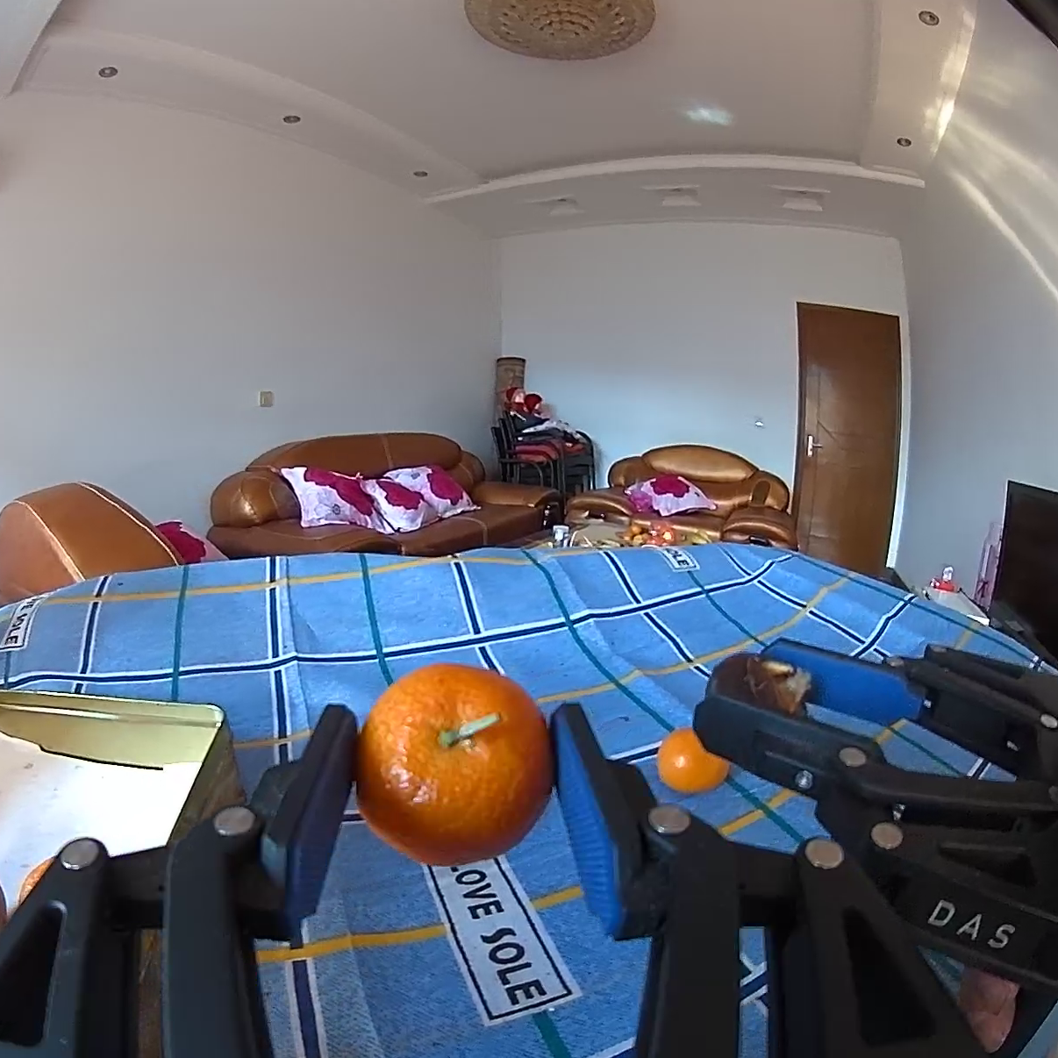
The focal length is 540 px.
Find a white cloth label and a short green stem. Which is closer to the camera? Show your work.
White cloth label: pixel (499, 935), depth ≈ 17.6 cm
Short green stem: pixel (474, 730), depth ≈ 10.3 cm
Compare the depths: 10.3 < 17.6
Closer: short green stem
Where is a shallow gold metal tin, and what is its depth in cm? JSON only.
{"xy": [30, 720], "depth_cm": 24.1}
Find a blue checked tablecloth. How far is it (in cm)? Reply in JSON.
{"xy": [381, 632], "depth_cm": 40.6}
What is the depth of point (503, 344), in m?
4.549
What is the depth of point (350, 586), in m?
0.430
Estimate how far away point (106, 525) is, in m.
1.120
